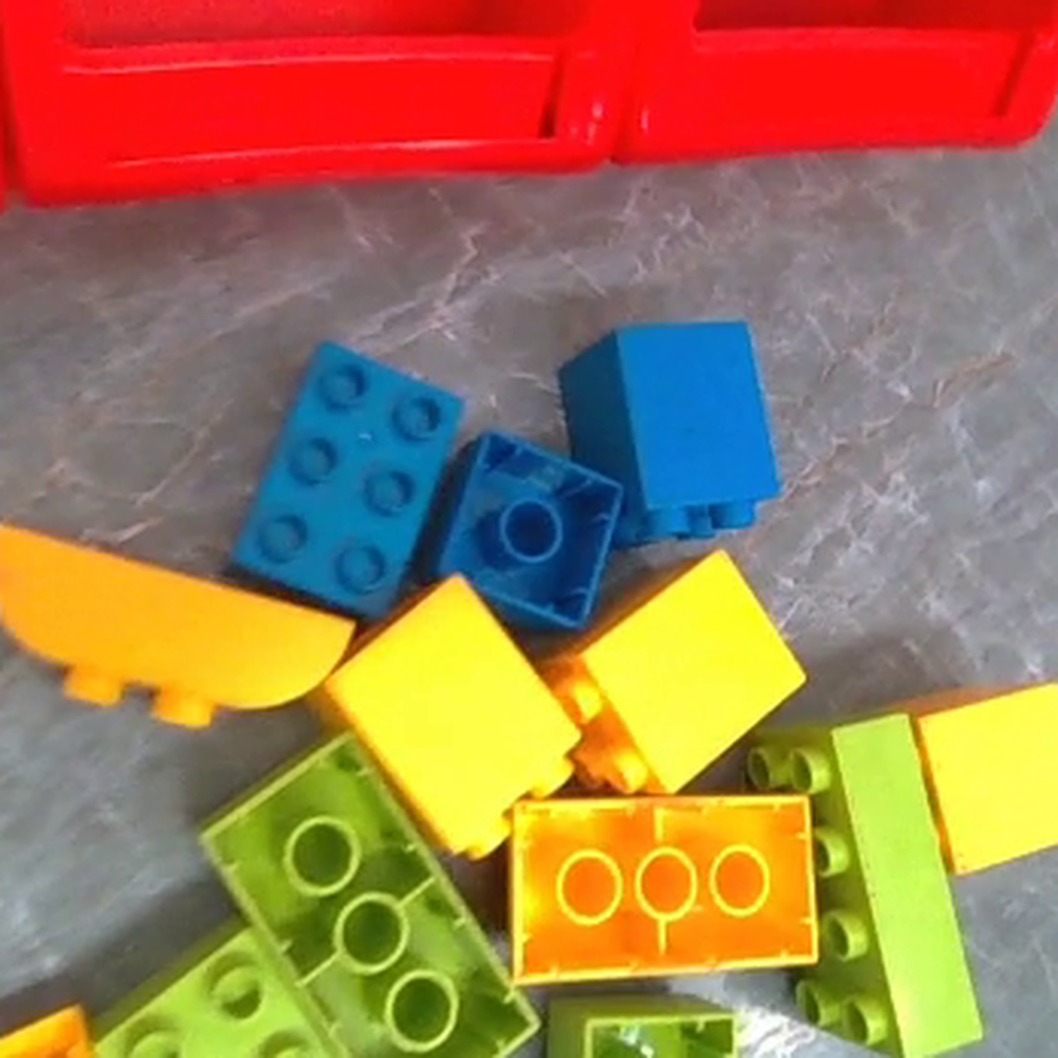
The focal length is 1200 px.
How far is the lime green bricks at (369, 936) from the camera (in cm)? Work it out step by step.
Physical span ≈ 3.0 cm
Opposite edges: (303, 979), (452, 884)
Span in the image = √((452 − 303)² + (979 − 884)²) = 177 px
Distance = focal length × physical span / span in the image = 1200 × 3.0 / 177 = 20.3 cm
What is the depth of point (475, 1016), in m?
0.219
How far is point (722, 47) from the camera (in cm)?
24.9
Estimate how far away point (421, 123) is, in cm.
23.6
